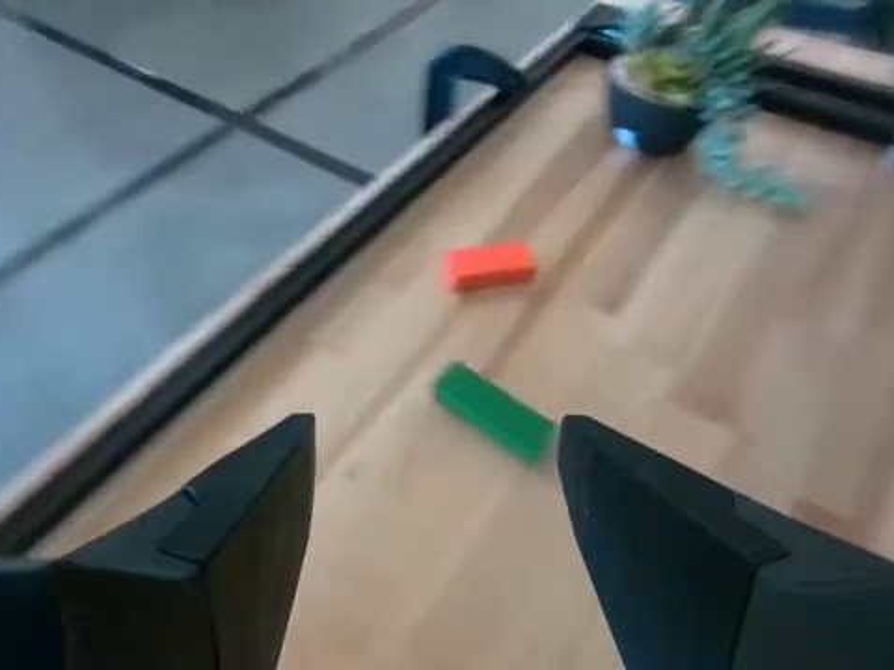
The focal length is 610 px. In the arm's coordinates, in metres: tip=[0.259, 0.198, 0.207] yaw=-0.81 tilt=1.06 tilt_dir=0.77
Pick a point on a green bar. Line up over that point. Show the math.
Green bar: at (496, 410)
Going straight down, the gripper lands: below the picture
Error right in the picture ≈ 0.045 m
Error up in the picture ≈ 0.146 m
Picture right, in the arm's axes = (cos(yaw), sin(yaw)) = (cos(-0.81), sin(-0.81)) = (0.689, -0.724)
Picture up, in the arm's axes = (-sin(yaw), cos(yaw)) = (0.724, 0.689)
Move = error right · picture right + error up · picture up = 0.045 · (0.689, -0.724) + 0.146 · (0.724, 0.689) = (0.137, 0.068) m
New position = tip + move = (0.259, 0.198) + (0.137, 0.068) = (0.396, 0.266) m
Distance to move = √(0.137² + 0.068²) = 0.153 m
Lined up already (within 0.02 m)? 0.153 ≥ 0.02, so no
